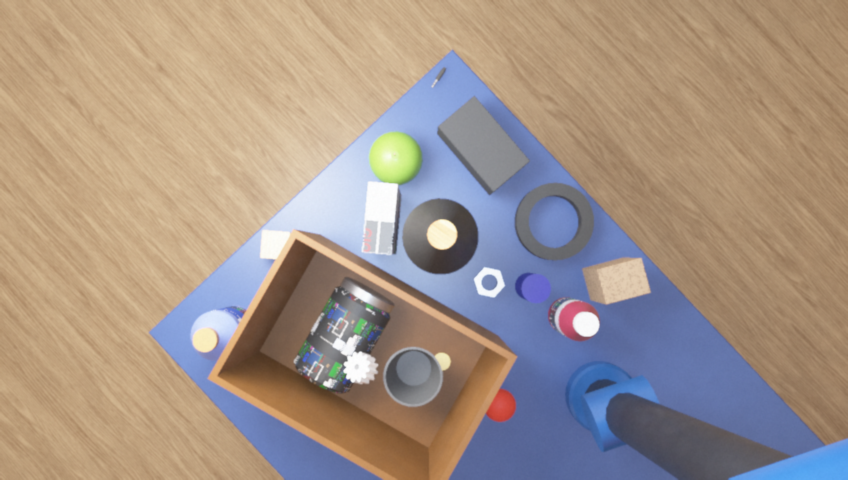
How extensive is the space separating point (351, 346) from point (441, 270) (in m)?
0.22

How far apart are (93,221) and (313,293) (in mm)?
870

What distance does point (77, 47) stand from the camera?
5.495ft

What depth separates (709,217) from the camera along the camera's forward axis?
166.6 centimetres

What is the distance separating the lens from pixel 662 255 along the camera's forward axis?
1664 mm

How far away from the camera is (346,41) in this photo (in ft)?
5.50

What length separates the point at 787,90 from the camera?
1.67m

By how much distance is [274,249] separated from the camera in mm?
1017

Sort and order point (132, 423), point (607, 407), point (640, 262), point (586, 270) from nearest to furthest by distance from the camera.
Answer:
1. point (607, 407)
2. point (640, 262)
3. point (586, 270)
4. point (132, 423)

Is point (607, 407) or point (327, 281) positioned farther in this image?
point (327, 281)

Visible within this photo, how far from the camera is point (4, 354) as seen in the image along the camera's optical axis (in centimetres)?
166.0

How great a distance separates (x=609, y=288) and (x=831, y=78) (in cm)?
109.1

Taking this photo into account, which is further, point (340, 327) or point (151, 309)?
point (151, 309)

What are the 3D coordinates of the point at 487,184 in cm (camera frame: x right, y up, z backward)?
(8.8, 7.7, -99.3)

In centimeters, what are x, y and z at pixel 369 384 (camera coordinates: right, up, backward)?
(-8.0, -21.1, -104.9)

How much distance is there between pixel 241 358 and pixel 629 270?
1.722 ft

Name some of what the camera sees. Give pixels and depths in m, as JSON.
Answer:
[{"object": "cube", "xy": [272, 243], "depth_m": 1.018}, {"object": "box", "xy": [616, 280], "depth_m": 0.961}]

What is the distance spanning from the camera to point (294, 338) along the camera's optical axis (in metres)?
1.05
